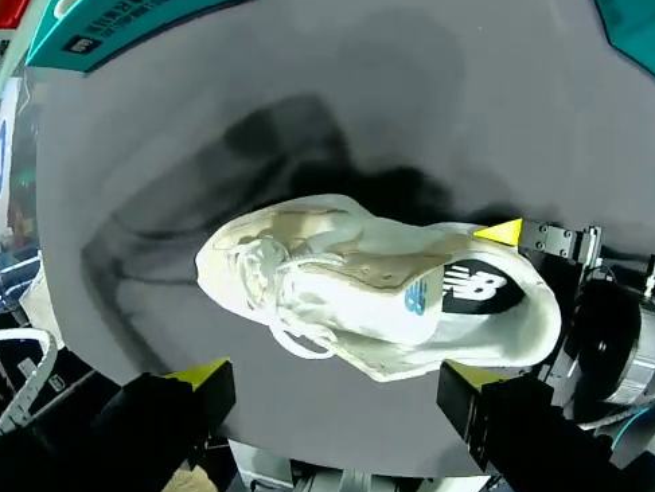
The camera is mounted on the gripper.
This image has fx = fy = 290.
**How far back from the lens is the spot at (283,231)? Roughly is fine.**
about 204mm

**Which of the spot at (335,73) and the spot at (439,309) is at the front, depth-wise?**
the spot at (439,309)

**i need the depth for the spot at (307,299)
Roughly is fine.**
about 188mm

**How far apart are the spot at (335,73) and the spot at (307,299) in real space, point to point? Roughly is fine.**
about 194mm

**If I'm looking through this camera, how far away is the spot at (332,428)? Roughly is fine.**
about 311mm

